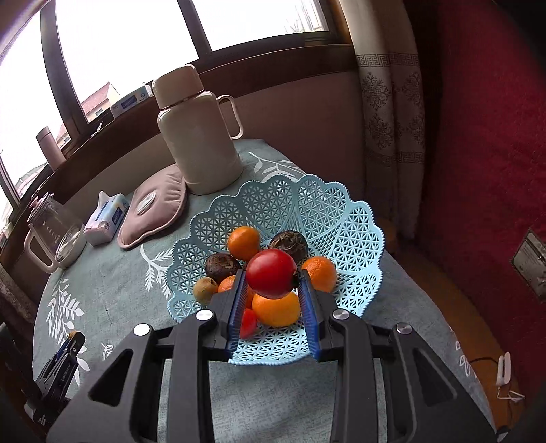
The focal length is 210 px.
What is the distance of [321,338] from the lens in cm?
6.9

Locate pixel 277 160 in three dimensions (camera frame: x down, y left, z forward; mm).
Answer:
(-128, -14, 412)

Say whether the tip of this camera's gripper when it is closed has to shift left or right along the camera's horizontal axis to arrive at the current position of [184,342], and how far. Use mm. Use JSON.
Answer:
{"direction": "left", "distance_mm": 32}

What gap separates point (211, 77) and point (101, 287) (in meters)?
0.585

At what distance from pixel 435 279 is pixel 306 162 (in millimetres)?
838

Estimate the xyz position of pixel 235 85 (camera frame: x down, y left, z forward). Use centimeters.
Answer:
(-40.7, 10.3, 51.7)

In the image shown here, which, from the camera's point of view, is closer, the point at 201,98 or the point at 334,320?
the point at 334,320

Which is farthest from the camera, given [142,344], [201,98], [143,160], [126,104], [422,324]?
[143,160]

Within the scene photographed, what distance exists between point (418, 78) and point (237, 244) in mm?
818

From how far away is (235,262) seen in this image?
9.14 inches

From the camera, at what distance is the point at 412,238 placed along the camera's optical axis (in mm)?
894

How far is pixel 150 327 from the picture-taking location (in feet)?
0.214

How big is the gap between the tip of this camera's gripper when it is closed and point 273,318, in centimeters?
5.8

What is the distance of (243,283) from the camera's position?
0.109 metres

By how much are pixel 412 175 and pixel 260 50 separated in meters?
0.759

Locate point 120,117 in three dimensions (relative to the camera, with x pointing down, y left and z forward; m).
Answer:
(-0.304, 0.429, 0.427)

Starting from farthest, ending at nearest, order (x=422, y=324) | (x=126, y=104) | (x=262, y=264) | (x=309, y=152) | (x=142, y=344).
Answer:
1. (x=309, y=152)
2. (x=126, y=104)
3. (x=422, y=324)
4. (x=262, y=264)
5. (x=142, y=344)

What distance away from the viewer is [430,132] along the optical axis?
60.4cm

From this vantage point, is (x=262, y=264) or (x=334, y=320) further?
(x=262, y=264)

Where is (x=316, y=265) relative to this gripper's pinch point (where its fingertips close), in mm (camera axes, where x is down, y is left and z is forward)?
(0, -39, 50)

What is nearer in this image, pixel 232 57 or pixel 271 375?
pixel 271 375

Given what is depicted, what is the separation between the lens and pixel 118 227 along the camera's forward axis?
0.411 meters

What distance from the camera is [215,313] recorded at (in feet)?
0.268

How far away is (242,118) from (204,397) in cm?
66.5

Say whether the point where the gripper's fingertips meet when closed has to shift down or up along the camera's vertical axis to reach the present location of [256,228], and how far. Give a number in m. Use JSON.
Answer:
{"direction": "up", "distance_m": 0.030}

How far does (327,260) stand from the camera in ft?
0.598

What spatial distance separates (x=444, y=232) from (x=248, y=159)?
2.962 feet
